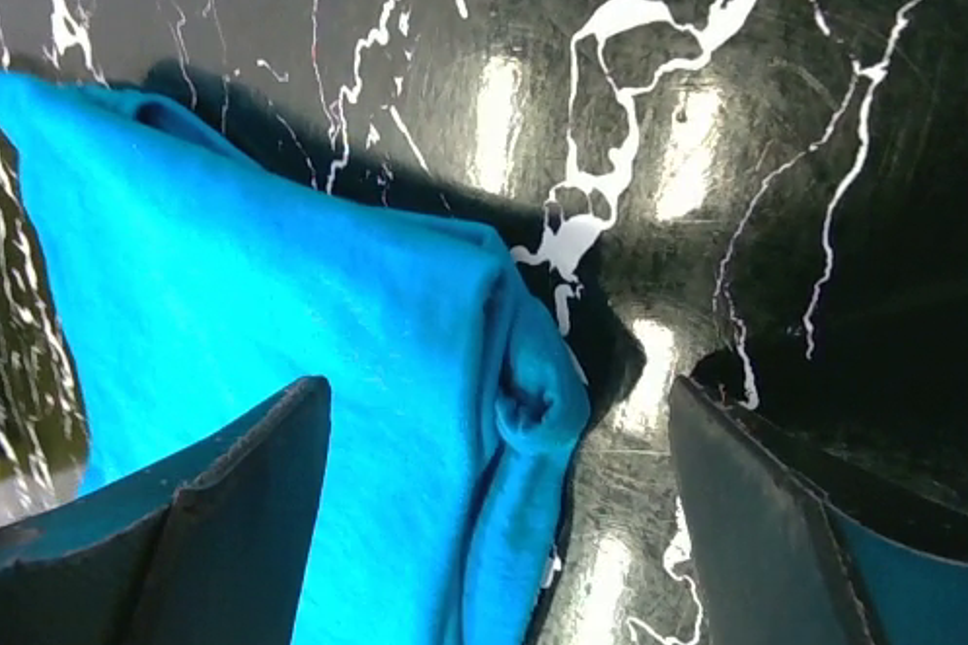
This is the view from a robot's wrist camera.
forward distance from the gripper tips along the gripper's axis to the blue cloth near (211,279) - 5 cm.
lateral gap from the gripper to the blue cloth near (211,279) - Left 7 cm.
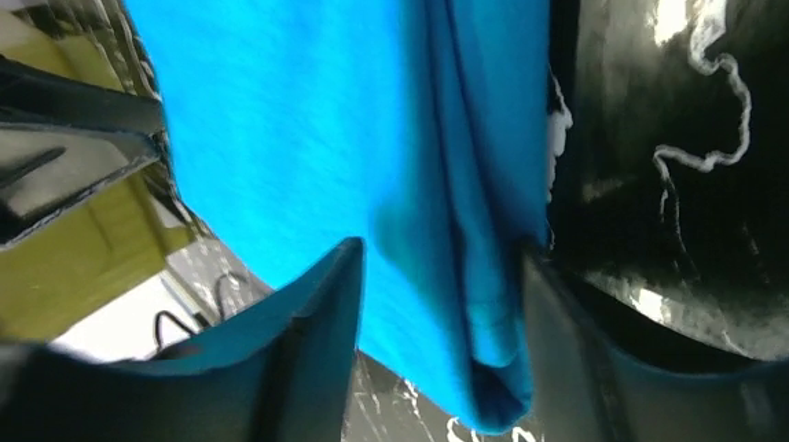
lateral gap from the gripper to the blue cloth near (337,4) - Left 2 cm.
